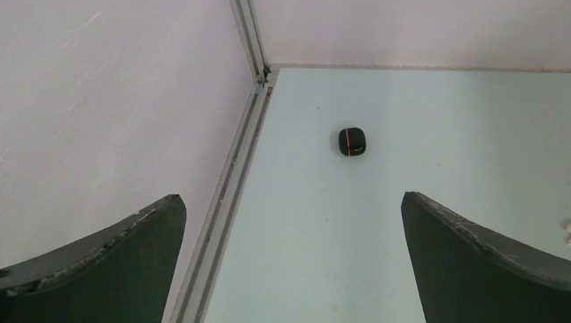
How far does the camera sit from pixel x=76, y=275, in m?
0.08 m
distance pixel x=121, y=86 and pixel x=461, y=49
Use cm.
59 cm
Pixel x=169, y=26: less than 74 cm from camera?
yes
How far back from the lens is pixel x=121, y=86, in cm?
43 cm
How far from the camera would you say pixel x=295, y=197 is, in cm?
61 cm
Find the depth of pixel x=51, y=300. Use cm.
7 cm
